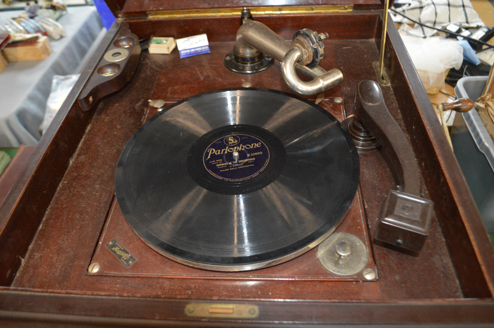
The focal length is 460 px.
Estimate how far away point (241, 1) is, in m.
0.821
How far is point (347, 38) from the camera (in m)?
0.843
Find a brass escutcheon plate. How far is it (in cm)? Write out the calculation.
Pixel: (221, 310)
Edges: (183, 310), (258, 311)
Size in pixels = sqrt((258 - 183)^2 + (311 - 310)^2) = 75 px
Actual size ≈ 7.4 cm
Distance = focal length * actual size / size in pixels = 460 * 7.4 / 75 = 45.4 cm
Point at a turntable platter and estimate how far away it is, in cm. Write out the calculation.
Pixel: (237, 179)
Edges: (117, 193), (358, 165)
Size in pixels = sqrt((358 - 117)^2 + (193 - 165)^2) = 243 px
Actual size ≈ 30.5 cm
Distance = focal length * actual size / size in pixels = 460 * 30.5 / 243 = 57.7 cm
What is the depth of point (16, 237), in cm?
54.4
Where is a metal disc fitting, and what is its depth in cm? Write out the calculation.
Pixel: (343, 254)
Edges: (317, 247), (366, 260)
Size in pixels = sqrt((366 - 317)^2 + (260 - 247)^2) = 51 px
Actual size ≈ 5.8 cm
Distance = focal length * actual size / size in pixels = 460 * 5.8 / 51 = 52.3 cm
